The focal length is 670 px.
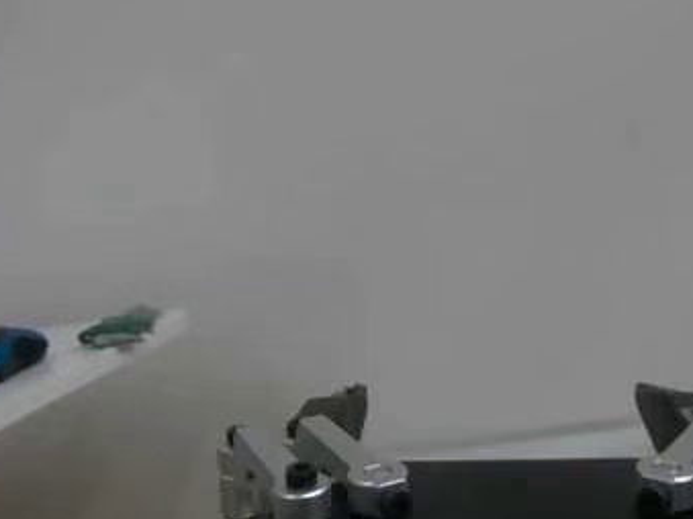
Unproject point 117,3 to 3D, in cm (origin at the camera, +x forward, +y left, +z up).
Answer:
(70.8, 22.3, 25.6)

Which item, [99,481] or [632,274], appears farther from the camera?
[99,481]

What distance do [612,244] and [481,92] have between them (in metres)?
0.201

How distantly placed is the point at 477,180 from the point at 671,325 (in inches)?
9.87

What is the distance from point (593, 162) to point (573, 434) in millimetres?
287

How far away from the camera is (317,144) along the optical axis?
2.274ft

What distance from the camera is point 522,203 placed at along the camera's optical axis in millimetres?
658

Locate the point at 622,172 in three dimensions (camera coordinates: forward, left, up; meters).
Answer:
(0.627, -0.272, 0.086)

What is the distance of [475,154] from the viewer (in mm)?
658

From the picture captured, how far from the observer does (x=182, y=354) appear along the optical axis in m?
0.787

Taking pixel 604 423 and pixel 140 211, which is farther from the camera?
pixel 140 211

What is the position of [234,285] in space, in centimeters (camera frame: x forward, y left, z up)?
(75.2, 11.5, -2.7)

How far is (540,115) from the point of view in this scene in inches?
24.98

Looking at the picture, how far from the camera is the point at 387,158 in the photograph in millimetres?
680

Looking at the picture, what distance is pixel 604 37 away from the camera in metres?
0.604

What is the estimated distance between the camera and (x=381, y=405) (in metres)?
0.745

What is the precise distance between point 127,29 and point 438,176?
344mm

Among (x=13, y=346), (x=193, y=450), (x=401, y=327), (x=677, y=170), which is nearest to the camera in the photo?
(x=13, y=346)

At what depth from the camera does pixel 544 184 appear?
648 mm

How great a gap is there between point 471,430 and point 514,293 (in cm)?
16.2

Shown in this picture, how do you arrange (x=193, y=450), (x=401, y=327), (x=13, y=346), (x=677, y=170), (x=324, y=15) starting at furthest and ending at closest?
(x=193, y=450) → (x=401, y=327) → (x=324, y=15) → (x=677, y=170) → (x=13, y=346)

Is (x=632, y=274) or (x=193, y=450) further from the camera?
(x=193, y=450)

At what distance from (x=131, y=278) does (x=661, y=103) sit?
22.92 inches
